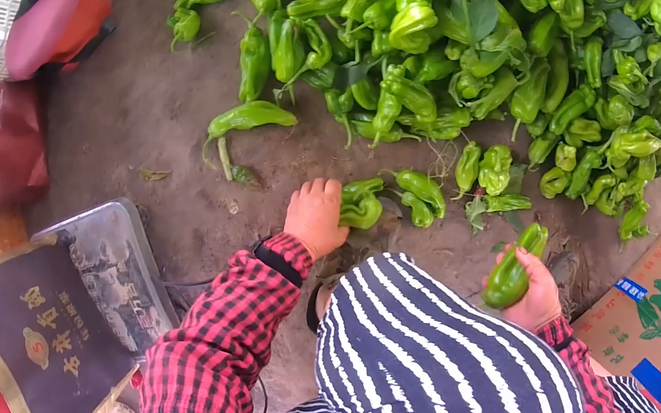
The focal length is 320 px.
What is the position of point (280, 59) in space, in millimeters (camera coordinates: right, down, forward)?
(-77, -206, 405)

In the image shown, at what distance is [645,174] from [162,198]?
89.5 cm

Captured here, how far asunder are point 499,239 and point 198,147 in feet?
1.813

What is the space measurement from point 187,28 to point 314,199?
0.356 metres

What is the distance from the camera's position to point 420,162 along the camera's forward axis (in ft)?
1.639

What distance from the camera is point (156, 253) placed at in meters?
0.531

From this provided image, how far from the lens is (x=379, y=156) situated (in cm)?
50.8

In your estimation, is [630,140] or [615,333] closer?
[630,140]

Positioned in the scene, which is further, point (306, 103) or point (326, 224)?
point (306, 103)

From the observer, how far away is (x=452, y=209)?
512 millimetres

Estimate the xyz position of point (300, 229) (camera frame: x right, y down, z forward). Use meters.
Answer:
(-0.039, 0.030, 0.408)

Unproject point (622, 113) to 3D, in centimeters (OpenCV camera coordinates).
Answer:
(45.0, -15.9, 31.8)

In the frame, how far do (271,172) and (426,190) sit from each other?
0.244 m

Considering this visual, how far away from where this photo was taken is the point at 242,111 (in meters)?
0.443

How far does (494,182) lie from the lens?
43.9cm

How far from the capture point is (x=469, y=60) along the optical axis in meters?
0.339

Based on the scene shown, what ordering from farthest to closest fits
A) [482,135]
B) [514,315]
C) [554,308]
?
[482,135]
[514,315]
[554,308]

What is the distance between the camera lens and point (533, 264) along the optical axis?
291 millimetres

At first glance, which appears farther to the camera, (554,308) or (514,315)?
(514,315)

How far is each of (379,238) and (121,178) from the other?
0.487 metres

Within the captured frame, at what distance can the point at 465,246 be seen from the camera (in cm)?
53.8

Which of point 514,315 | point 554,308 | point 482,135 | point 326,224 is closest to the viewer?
point 554,308

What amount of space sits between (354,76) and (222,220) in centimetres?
30.7
